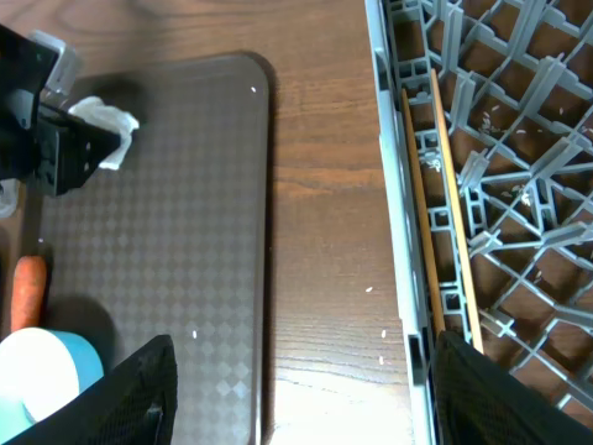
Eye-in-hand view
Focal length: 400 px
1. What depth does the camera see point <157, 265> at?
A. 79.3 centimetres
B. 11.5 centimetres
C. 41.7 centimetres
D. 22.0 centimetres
C.
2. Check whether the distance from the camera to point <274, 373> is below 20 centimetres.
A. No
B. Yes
A.
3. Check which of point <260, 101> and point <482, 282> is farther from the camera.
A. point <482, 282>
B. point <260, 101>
B.
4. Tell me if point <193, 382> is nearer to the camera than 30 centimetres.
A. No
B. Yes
A.
